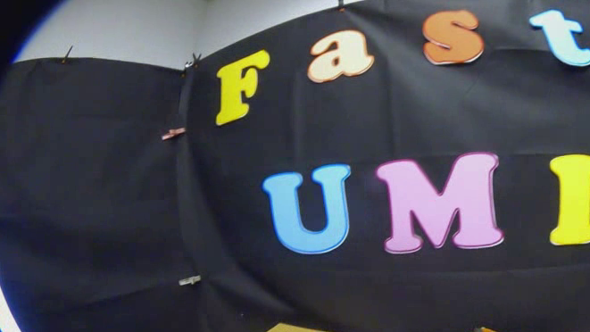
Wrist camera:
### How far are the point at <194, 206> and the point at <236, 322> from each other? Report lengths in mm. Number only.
649

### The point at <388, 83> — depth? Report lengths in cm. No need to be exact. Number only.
94

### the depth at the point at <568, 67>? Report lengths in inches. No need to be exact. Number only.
24

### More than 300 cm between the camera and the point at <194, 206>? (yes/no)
No.

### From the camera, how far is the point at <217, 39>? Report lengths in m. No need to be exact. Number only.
1.59

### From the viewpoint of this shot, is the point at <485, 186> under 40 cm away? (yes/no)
No.

